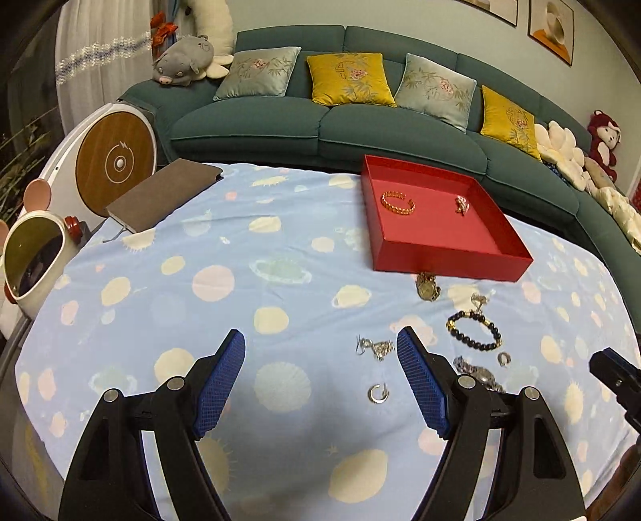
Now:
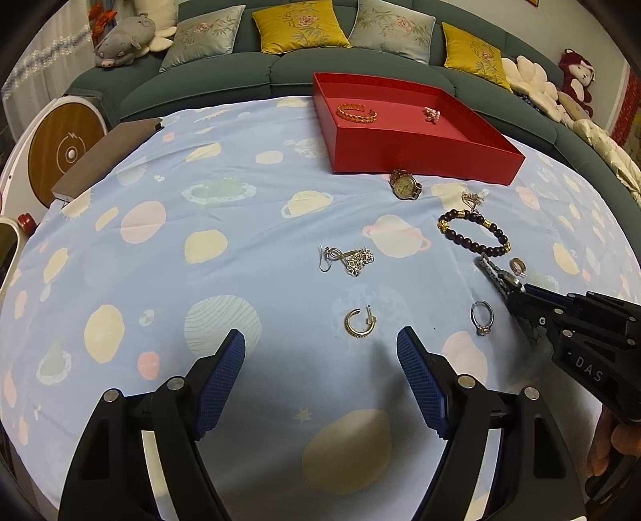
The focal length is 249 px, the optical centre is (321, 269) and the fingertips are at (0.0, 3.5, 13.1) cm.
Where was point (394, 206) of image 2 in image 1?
[416, 307]
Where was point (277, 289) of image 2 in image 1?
[324, 364]
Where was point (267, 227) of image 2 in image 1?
[320, 313]
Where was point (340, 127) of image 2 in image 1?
[384, 237]
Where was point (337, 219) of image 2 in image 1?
[372, 314]
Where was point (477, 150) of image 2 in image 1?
[491, 258]
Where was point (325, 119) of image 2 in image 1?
[371, 212]
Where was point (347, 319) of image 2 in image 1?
[370, 390]
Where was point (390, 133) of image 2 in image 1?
[422, 245]
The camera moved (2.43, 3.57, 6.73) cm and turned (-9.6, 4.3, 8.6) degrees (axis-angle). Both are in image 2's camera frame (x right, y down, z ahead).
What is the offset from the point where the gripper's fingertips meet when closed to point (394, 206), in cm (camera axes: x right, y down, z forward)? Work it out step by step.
In image 1: (416, 307)
Lens distortion: too large to triangulate
Depth by eye ≈ 20.2 cm
Right of the camera ≈ 6.2 cm
Down from the camera ≈ -5.3 cm
From the fingertips = (right, down, depth) − fingertips = (6.2, -5.3, 20.2) − (0.0, 3.5, 13.1) = (6.2, -8.8, 7.1) cm
Between the fingers? no
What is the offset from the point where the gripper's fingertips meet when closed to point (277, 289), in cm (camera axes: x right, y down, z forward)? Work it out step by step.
In image 1: (324, 364)
Lens distortion: small
With the camera's turn undone = (324, 364) rotated by (9.6, -4.3, -8.6) degrees = (316, 319)
Parallax in x = 316 − 277 = 39 px
Pixels from centre = 316 − 321 = -5 px
Depth = (focal length × move right − pixels from centre × move ahead) ÷ parallax = (249 × 2.43 − (-5) × 6.73) ÷ 39 = (605.07 − (-33.65)) ÷ 39 = 638.72 ÷ 39 = 16.4 cm
Right of the camera = (x − centre x) × depth ÷ focal length = (277 − 321) × 16.4 ÷ 249 = -2.9 cm
Down from the camera = (y − centre y) × depth ÷ focal length = (289 − 269) × 16.4 ÷ 249 = 1.3 cm
From the fingertips = (right, down, depth) − fingertips = (-2.9, 1.3, 16.4) − (0.0, 3.5, 13.1) = (-2.9, -2.2, 3.3) cm
Between the fingers? no
